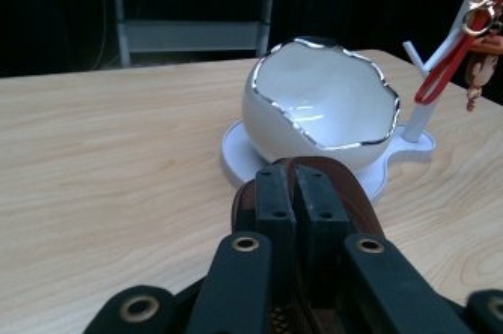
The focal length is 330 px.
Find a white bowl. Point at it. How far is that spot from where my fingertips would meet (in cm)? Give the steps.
Where the fingertips would meet: at (284, 196), depth ≈ 11.4 cm
White bowl: at (321, 103), depth ≈ 33.9 cm
Ahead = object depth − fingertip depth = 33.9 − 11.4 = 22.5 cm
Right of the fingertips ≈ 5.8 cm
Down from the fingertips ≈ -8.2 cm
Straight-line distance = √(ahead² + right² + down²) = √(22.5² + 5.8² + (-8.2)²) = 24.6 cm
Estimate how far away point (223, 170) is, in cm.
31.6
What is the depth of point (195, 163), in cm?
32.3
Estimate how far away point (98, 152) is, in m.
0.317
